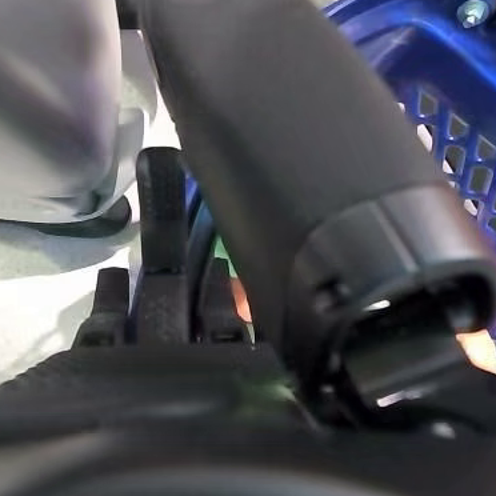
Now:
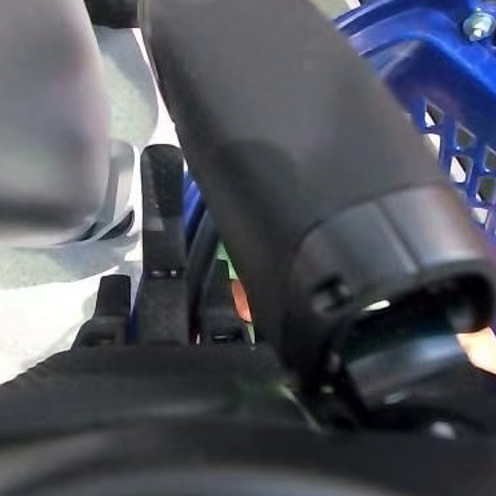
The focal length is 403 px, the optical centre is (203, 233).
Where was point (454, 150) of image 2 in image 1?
[447, 140]
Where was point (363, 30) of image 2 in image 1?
[355, 17]
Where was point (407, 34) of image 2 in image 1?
[401, 20]
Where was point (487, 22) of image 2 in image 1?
[480, 8]
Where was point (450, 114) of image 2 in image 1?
[443, 102]
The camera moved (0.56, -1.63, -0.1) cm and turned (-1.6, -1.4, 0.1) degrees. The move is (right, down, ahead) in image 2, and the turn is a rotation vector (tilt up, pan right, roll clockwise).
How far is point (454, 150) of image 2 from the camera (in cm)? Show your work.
Match in image 1: (447, 140)
Lens distortion: small
Without the rotation = (447, 140) rotated by (1.6, 1.4, -0.1) degrees = (462, 126)
Disparity in y = 126 - 150 = -24 px
Pixels from centre = 126 - 233 = -107 px
Depth = (focal length * move down - pixels from centre * move ahead) / disparity = (403 * (-1.63) - (-107) * (-0.1)) / (-24) = (-656.89 - 10.7) / (-24) = -667.59 / (-24) = 27.8 cm
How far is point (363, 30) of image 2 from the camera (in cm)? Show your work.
Match in image 1: (355, 17)
Lens distortion: small
Without the rotation = (355, 17) rotated by (1.6, 1.4, -0.1) degrees = (368, 0)
Disparity in y = 0 - 30 = -30 px
Pixels from centre = 0 - 233 = -233 px
Depth = (focal length * move down - pixels from centre * move ahead) / disparity = (403 * (-1.63) - (-233) * (-0.1)) / (-30) = (-656.89 - 23.3) / (-30) = -680.19 / (-30) = 22.7 cm
